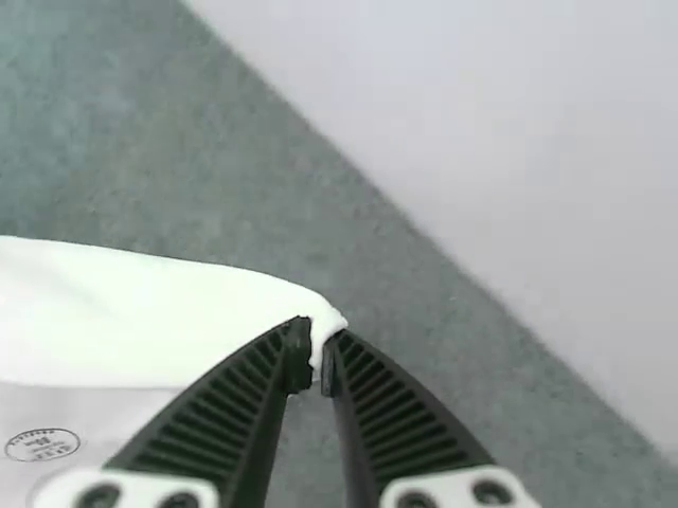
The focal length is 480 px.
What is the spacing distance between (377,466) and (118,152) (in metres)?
0.339

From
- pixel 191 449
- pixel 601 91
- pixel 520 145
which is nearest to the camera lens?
pixel 191 449

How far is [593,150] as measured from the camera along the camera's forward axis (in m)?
0.334

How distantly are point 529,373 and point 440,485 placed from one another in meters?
0.404

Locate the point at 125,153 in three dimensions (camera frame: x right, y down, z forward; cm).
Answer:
(-16.5, -7.4, 35.5)

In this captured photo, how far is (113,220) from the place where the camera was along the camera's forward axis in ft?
1.100

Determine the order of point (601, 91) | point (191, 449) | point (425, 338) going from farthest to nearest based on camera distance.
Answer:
point (425, 338), point (601, 91), point (191, 449)

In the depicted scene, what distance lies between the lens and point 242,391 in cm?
9.9

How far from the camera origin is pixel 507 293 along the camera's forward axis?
18.09 inches

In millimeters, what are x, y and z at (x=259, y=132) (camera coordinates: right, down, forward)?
(-77, -105, 410)

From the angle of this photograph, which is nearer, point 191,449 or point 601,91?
point 191,449

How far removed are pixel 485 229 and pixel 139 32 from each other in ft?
1.103

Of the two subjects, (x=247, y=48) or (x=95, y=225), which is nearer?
(x=95, y=225)

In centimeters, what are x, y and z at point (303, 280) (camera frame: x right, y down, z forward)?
(-3.6, 2.1, 37.9)

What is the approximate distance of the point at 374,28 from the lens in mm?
359

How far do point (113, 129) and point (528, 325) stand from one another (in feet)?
1.301

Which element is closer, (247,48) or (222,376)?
(222,376)

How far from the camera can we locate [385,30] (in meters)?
0.355

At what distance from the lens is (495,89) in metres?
0.341

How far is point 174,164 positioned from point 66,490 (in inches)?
12.86

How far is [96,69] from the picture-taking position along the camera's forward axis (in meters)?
0.366

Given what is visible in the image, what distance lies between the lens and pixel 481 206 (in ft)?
1.358

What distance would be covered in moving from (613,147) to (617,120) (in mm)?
20
